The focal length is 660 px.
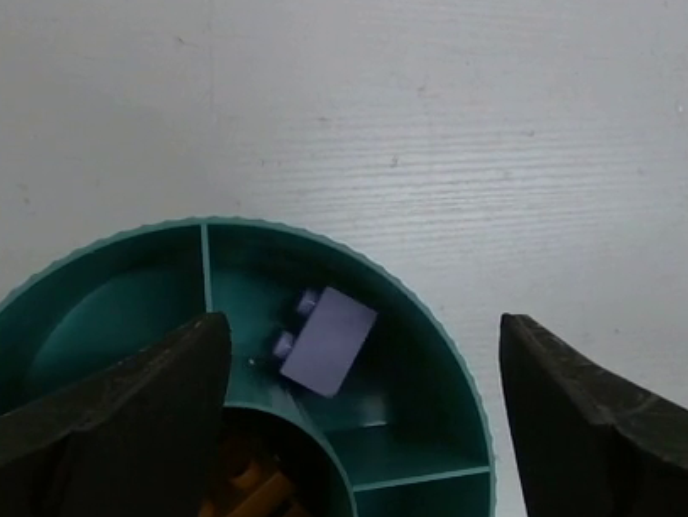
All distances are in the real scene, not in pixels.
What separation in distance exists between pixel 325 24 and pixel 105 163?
10.5 centimetres

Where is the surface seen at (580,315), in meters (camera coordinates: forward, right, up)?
(0.292, 0.107, -0.025)

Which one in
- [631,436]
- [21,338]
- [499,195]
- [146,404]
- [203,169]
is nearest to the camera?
[631,436]

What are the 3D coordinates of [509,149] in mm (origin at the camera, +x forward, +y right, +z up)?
(289, 73, 48)

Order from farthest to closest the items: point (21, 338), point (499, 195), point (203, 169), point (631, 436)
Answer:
point (499, 195)
point (203, 169)
point (21, 338)
point (631, 436)

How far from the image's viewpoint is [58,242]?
0.838 feet

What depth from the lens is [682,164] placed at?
30.4cm

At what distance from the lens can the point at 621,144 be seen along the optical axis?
0.299 metres

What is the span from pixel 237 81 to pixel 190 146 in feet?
0.106

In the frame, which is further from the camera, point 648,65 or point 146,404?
point 648,65

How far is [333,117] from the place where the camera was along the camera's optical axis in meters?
0.275

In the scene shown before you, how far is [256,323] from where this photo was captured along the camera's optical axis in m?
0.237

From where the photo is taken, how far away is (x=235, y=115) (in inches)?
10.57

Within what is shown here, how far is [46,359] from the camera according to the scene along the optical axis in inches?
8.97

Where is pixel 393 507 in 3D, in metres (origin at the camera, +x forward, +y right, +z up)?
(0.240, 0.018, -0.091)

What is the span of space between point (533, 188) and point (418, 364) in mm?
116

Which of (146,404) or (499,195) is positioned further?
(499,195)

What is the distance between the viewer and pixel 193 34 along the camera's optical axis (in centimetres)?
26.7

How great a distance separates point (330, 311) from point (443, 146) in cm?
10.9

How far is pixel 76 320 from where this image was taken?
23.0cm

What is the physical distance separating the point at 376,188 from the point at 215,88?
0.076m

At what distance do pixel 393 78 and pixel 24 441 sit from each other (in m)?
0.231
